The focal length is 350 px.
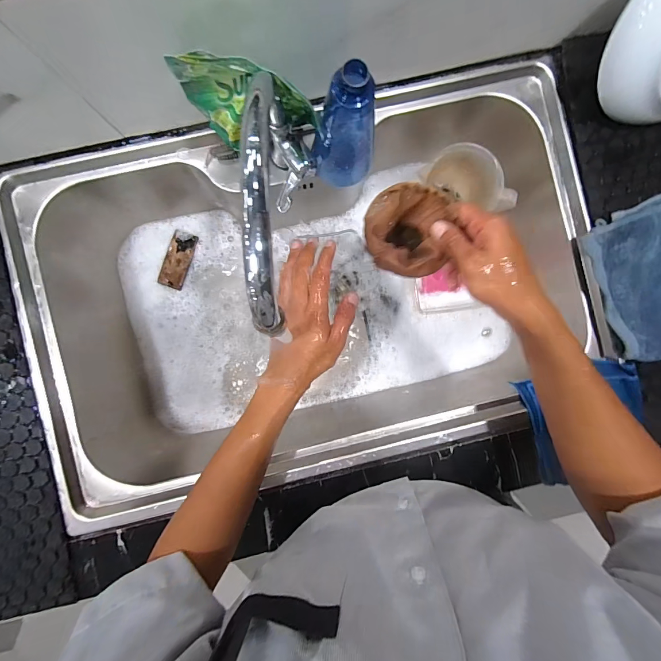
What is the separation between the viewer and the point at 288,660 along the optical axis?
8.74 inches

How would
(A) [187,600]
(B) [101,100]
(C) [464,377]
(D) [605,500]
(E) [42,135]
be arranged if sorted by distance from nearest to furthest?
1. (A) [187,600]
2. (D) [605,500]
3. (B) [101,100]
4. (E) [42,135]
5. (C) [464,377]

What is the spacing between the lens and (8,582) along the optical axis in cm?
49.2

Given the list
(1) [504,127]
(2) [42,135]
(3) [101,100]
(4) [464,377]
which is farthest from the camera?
(4) [464,377]

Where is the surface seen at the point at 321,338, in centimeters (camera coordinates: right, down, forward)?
(-0.8, 0.8, 39.7)

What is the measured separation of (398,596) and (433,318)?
494 mm

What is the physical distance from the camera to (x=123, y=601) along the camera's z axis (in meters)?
0.319

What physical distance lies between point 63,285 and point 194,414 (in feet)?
0.987

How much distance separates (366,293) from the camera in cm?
67.3

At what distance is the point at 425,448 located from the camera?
0.486 m

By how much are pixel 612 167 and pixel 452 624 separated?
569mm

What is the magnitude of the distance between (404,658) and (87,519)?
1.531ft

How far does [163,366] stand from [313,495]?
0.381m

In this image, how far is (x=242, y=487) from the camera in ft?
1.231

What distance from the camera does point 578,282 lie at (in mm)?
493

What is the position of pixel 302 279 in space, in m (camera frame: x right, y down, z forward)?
(-0.032, -0.060, 0.410)

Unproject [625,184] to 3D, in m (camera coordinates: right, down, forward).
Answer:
(0.410, -0.204, 0.468)

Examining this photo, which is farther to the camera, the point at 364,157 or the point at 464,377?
the point at 464,377

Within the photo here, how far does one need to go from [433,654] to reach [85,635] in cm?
28.0

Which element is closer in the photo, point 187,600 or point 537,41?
point 187,600

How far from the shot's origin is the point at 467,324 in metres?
0.676

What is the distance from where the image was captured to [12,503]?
1.593ft

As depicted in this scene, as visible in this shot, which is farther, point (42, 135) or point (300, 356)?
point (42, 135)
